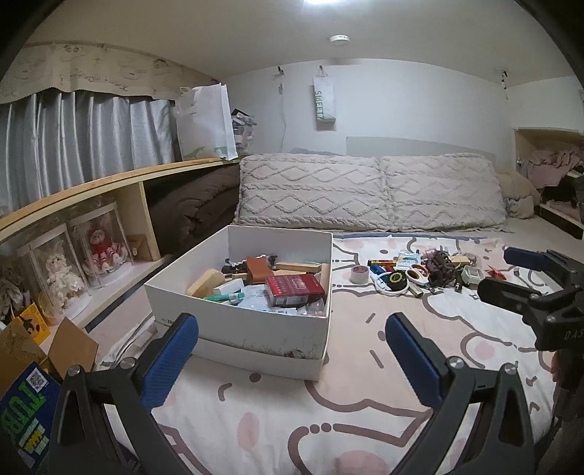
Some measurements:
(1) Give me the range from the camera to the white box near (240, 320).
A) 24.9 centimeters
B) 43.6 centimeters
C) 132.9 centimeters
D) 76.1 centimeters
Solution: A)
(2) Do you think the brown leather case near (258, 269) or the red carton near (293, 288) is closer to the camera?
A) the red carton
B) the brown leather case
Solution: A)
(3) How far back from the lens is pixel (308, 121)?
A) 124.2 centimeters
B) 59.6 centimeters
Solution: A)
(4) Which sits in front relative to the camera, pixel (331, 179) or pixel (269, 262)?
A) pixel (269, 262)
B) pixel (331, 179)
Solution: A)
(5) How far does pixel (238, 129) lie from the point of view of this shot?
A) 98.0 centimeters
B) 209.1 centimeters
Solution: A)
